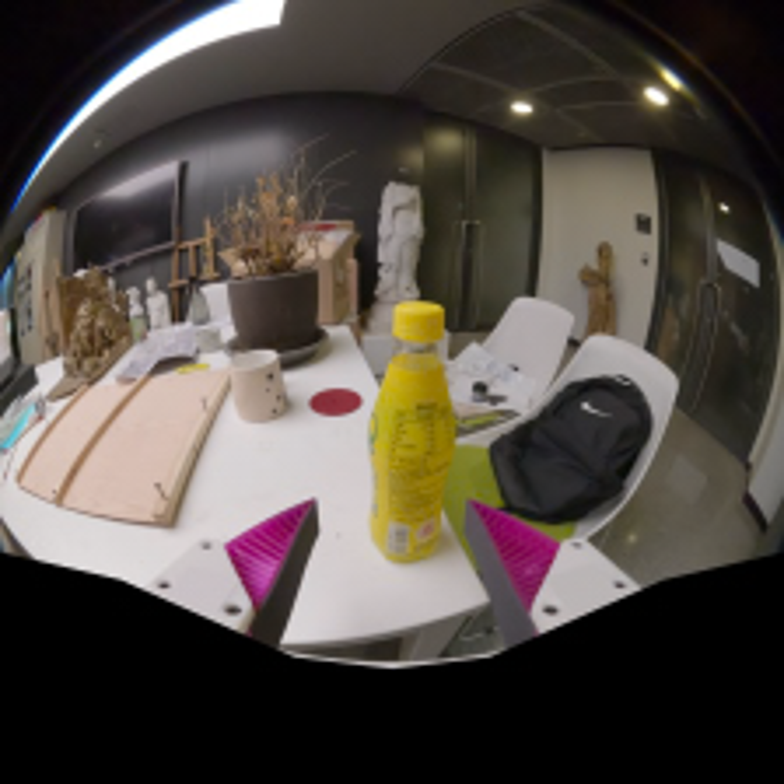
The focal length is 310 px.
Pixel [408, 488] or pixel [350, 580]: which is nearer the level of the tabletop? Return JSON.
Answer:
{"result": "pixel [350, 580]"}
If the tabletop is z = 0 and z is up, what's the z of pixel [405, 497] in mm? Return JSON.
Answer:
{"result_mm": 94}
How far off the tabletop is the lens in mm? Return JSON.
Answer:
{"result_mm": 260}
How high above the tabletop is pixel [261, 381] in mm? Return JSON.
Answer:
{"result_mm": 67}
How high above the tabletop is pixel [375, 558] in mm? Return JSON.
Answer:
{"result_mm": 0}
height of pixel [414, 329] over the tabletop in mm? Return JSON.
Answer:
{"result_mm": 213}
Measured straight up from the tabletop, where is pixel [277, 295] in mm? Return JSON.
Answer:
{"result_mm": 161}
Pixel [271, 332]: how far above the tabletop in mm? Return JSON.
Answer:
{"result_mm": 80}
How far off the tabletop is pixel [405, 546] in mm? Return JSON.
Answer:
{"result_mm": 32}
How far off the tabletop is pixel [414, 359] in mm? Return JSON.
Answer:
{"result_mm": 194}
